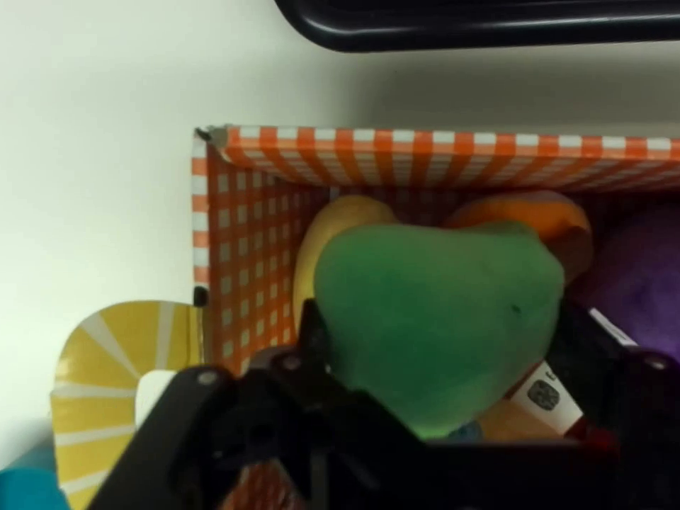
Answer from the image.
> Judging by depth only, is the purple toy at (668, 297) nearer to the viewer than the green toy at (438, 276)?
nope
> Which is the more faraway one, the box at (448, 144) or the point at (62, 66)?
the point at (62, 66)
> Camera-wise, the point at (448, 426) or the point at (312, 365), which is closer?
the point at (312, 365)
